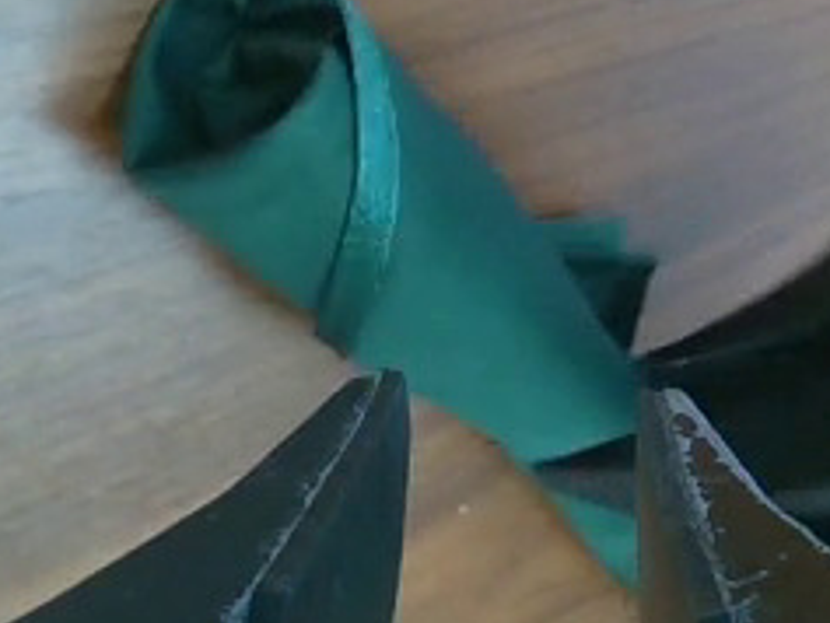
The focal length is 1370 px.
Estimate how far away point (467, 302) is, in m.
0.26
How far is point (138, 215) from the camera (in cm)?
24.4
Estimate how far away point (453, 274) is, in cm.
25.8
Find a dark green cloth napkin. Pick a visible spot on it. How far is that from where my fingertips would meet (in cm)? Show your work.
Where the fingertips would meet: at (517, 405), depth ≈ 14.8 cm
Dark green cloth napkin: at (278, 131), depth ≈ 22.7 cm
Forward = object depth − fingertip depth = 22.7 − 14.8 = 7.9 cm
Right of the fingertips ≈ -4.4 cm
Down from the fingertips ≈ -3.2 cm
Straight-line distance = √(forward² + right² + down²) = √(7.9² + (-4.4)² + (-3.2)²) = 9.6 cm
